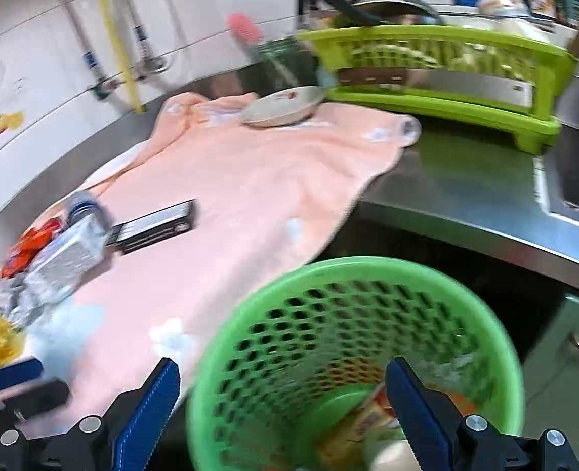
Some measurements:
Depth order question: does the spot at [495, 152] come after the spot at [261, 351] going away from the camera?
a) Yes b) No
a
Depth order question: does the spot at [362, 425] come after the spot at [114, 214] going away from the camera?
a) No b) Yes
a
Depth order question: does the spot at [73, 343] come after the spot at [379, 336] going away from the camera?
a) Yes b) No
b
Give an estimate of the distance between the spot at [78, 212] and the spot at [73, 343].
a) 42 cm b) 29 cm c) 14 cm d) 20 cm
d
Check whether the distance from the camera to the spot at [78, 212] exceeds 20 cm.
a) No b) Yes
b
